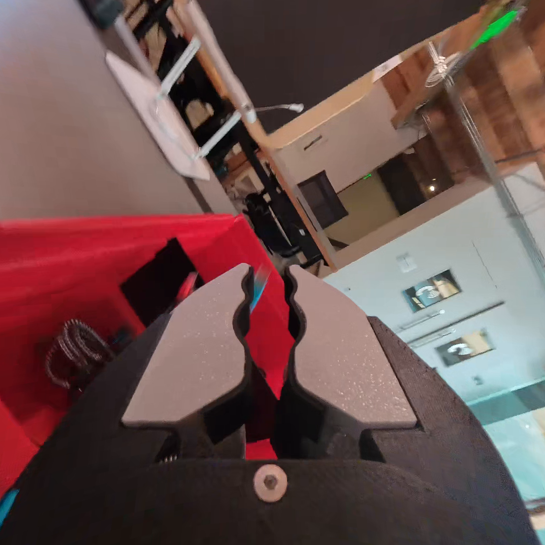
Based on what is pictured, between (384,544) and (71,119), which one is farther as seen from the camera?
(71,119)

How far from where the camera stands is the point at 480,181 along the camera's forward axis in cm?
461.1

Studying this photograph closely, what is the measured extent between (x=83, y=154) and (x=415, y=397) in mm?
385

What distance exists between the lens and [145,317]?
25.2cm

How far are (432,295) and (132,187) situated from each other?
16.619ft

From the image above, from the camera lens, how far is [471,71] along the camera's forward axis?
13.792 feet

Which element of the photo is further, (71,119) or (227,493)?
(71,119)

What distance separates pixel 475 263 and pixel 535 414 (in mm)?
2354

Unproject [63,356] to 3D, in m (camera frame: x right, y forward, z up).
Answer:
(-0.135, 0.180, -0.055)

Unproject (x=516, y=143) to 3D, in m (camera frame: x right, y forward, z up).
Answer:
(3.373, 4.087, 1.771)

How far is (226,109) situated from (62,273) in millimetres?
2173

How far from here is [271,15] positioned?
0.497m

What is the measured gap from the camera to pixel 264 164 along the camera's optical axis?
2.037 metres

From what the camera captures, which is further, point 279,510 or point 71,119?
point 71,119

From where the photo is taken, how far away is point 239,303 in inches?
3.92

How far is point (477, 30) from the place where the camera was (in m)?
2.901

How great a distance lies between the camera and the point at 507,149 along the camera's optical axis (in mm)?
4315

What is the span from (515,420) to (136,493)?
233.50 inches

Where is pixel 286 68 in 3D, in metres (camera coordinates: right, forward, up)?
(0.023, 0.502, 0.343)

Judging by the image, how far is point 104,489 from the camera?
4.9cm

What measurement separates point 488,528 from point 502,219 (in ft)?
17.472
